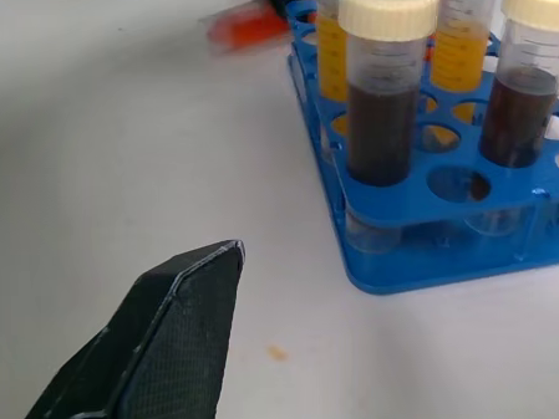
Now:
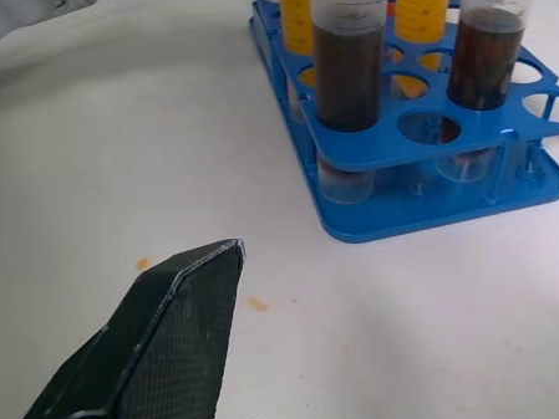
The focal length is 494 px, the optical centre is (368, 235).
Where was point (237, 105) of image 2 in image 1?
[271, 144]
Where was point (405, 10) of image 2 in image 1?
[440, 61]
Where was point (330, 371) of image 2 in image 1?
out of view
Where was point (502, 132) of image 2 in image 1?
[533, 192]
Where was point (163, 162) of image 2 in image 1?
[197, 199]
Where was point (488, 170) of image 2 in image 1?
[518, 225]
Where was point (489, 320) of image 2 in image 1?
[512, 384]
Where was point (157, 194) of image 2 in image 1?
[188, 232]
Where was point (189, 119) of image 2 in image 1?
[224, 157]
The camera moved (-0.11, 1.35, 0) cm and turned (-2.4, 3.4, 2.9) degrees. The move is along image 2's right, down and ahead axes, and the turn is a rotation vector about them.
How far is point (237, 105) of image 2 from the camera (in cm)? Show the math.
Same point in image 1: (271, 144)
Lens distortion: small
With the camera's turn undone = (271, 144) rotated by (2.4, -3.4, -2.9) degrees = (234, 127)
Parallax in y = 127 - 105 = 22 px
Pixels from centre = 127 - 235 = -108 px
Depth = (focal length · move down - pixels from centre · move ahead) / parallax = (494 · 1.35 - (-108) · 0) / 22 = (666.9 - 0) / 22 = 666.9 / 22 = 30.3 cm
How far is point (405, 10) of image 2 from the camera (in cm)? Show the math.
Same point in image 1: (440, 61)
Lens distortion: small
With the camera's turn undone = (440, 61) rotated by (2.4, -3.4, -2.9) degrees = (402, 36)
Parallax in y = 36 - 10 = 26 px
Pixels from centre = 36 - 235 = -199 px
Depth = (focal length · move down - pixels from centre · move ahead) / parallax = (494 · 1.35 - (-199) · 0) / 26 = (666.9 - 0) / 26 = 666.9 / 26 = 25.6 cm
